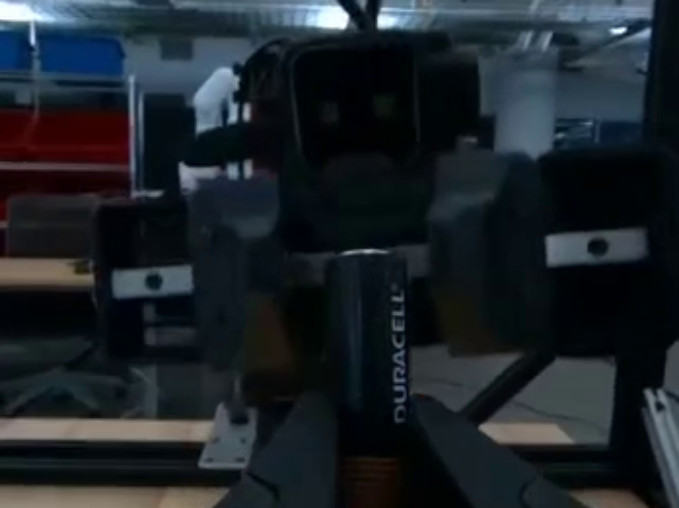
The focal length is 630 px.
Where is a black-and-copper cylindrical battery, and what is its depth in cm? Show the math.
Pixel: (366, 275)
Edges: (333, 401), (409, 401)
Span in pixels = 409 − 333 = 76 px
True span ≈ 1.2 cm
Distance from the camera = focal length × true span ÷ span in pixels = 630 × 1.2 ÷ 76 = 9.9 cm
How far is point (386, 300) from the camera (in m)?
0.102
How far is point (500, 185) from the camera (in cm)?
17.4
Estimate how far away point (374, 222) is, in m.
0.210
